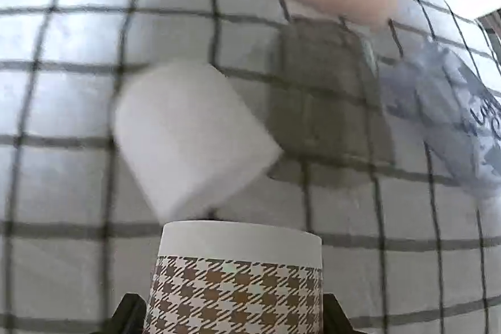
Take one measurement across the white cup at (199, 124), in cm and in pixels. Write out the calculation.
Physical span ≈ 6.1 cm
Edge pixels: (131, 170), (240, 98)
Span in pixels = √((240 - 131)² + (170 - 98)²) = 131 px
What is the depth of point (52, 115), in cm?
19.2
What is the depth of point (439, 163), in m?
0.252
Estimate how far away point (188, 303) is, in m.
0.086
